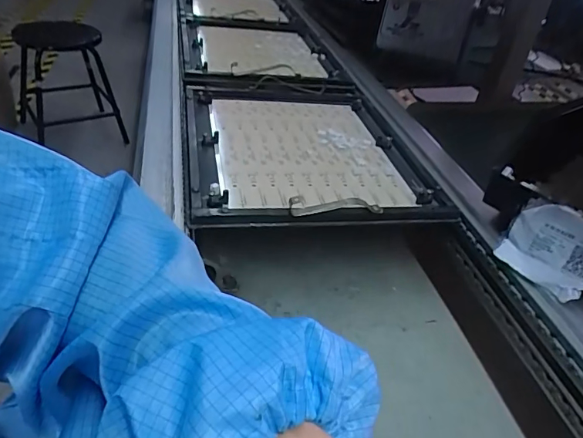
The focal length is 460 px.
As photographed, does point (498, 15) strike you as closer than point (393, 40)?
Yes

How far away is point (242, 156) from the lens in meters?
0.522

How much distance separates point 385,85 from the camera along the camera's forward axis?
834mm

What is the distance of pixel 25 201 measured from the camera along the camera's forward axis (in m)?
0.252

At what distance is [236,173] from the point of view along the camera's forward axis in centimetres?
49.6

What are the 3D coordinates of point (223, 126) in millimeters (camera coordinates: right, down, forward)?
(-86, -116, 570)

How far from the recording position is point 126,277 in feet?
0.811

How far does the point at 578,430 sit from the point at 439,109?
19.58 inches

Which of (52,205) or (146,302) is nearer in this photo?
(146,302)

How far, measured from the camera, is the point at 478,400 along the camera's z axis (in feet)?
1.371

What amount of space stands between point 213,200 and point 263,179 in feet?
0.242

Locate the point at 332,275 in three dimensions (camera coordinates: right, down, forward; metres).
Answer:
(0.048, 0.066, 0.531)

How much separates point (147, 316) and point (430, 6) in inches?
28.47

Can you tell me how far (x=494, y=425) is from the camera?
398 millimetres

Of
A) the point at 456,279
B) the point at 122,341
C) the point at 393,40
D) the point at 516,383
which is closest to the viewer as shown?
the point at 122,341

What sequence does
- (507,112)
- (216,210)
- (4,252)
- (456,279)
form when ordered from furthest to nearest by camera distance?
(507,112)
(456,279)
(216,210)
(4,252)

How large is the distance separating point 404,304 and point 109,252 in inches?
13.62

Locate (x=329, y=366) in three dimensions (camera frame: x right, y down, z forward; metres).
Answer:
(0.018, 0.070, 0.217)

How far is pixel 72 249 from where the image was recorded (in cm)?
23.7

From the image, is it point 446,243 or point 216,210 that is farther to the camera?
point 446,243

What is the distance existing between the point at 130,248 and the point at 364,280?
32.5 cm

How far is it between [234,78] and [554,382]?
58.1cm

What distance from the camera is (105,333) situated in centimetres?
21.3
